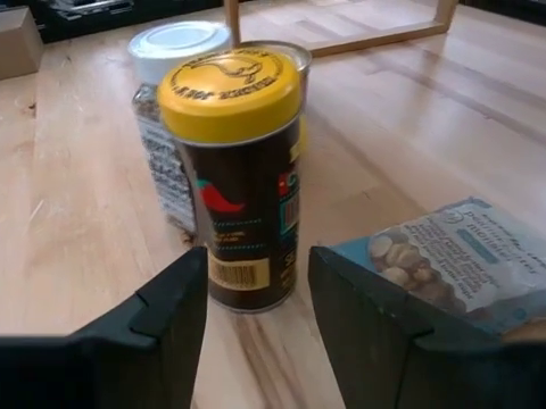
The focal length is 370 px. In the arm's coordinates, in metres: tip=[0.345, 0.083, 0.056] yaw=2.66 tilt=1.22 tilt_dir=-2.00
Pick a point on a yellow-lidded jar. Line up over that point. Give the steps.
Yellow-lidded jar: pixel (238, 170)
Where the gripper would land: (273, 371)
Error right in the picture ~ -0.005 m
Error up in the picture ~ 0.028 m
Picture right, in the arm's axes = (cos(yaw), sin(yaw)) = (cos(2.66), sin(2.66)) = (-0.886, 0.463)
Picture up, in the arm's axes = (-sin(yaw), cos(yaw)) = (-0.463, -0.886)
Move = error right * picture right + error up * picture up = -0.005 * (-0.886, 0.463) + 0.028 * (-0.463, -0.886) = (-0.009, -0.027) m
Target = tip + move = (0.345, 0.083) + (-0.009, -0.027) = (0.336, 0.056) m
Length of the move = sqrt((-0.009)**2 + (-0.027)**2) = 0.028 m
Already lined up (within 0.02 m)? 0.028 >= 0.02, so no
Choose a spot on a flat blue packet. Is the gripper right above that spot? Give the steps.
Flat blue packet: pixel (466, 264)
Where the gripper would land: (273, 371)
Error right in the picture ~ 0.086 m
Error up in the picture ~ 0.030 m
Picture right, in the arm's axes = (cos(yaw), sin(yaw)) = (cos(2.66), sin(2.66)) = (-0.886, 0.463)
Picture up, in the arm's axes = (-sin(yaw), cos(yaw)) = (-0.463, -0.886)
Move = error right * picture right + error up * picture up = 0.086 * (-0.886, 0.463) + 0.030 * (-0.463, -0.886) = (-0.090, 0.013) m
Target = tip + move = (0.345, 0.083) + (-0.090, 0.013) = (0.255, 0.096) m
Length of the move = sqrt((-0.090)**2 + 0.013**2) = 0.091 m
Lined up (within 0.02 m)? 0.091 >= 0.02, so no
